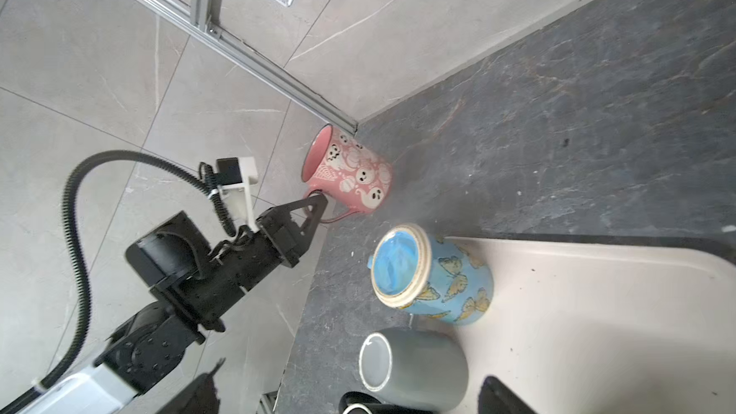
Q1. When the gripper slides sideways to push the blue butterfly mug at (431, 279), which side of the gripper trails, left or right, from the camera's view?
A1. left

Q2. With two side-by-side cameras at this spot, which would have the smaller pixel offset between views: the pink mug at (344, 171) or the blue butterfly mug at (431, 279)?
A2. the pink mug

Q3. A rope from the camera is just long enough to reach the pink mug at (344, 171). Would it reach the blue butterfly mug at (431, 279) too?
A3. yes

